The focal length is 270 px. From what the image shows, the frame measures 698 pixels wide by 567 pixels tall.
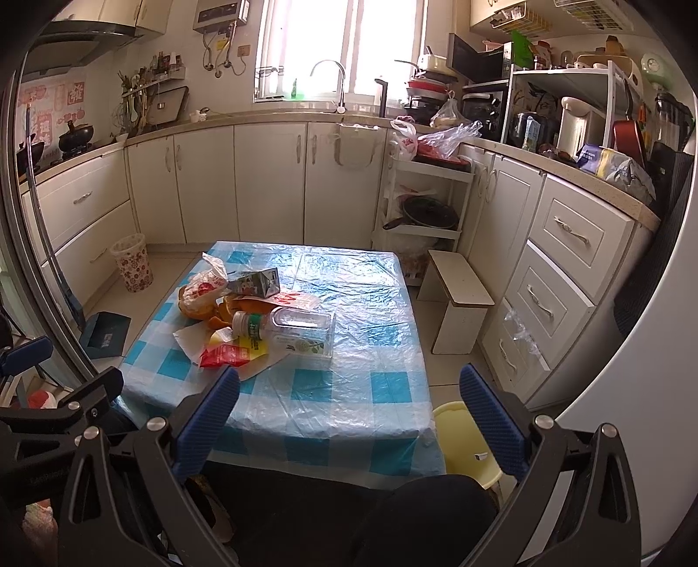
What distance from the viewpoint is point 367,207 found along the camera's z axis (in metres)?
1.31

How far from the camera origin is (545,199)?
1.918ft

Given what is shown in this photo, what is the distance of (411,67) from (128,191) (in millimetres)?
1961

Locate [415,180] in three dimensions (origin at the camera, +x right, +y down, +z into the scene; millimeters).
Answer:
(324, -545, 1203)

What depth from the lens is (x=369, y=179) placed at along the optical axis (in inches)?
48.01

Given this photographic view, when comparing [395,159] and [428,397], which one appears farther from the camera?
[395,159]

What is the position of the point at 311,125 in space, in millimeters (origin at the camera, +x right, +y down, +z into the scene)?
(-174, -769, 1060)

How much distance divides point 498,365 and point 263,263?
80.8cm

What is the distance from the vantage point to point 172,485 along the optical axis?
0.04 meters

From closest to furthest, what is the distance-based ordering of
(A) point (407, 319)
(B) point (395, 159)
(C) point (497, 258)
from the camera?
(A) point (407, 319) < (C) point (497, 258) < (B) point (395, 159)

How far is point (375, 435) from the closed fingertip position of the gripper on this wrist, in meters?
0.22

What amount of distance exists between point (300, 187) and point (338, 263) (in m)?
0.78

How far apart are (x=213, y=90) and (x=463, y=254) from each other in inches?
73.90

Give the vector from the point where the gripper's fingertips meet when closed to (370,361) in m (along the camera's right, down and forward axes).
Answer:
(0.032, 0.070, 0.277)

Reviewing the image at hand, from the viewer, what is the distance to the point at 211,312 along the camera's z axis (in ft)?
1.37

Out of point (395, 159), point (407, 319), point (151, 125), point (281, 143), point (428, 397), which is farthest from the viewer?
point (151, 125)

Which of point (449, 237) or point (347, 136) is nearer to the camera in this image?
point (347, 136)

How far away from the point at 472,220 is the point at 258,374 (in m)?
1.05

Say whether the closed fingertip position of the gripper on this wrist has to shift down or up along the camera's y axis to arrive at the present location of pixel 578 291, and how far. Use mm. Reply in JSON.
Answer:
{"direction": "up", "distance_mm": 39}

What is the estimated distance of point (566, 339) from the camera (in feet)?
1.66

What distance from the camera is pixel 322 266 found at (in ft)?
2.05

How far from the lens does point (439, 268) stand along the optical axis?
1010mm

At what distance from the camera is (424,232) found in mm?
1135

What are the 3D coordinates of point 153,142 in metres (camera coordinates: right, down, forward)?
(-1.077, -0.821, 1.006)

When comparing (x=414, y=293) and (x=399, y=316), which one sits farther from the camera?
(x=414, y=293)

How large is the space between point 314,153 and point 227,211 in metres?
0.57

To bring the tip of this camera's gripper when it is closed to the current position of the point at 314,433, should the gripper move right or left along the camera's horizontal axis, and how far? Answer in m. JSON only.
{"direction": "left", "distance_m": 0.044}
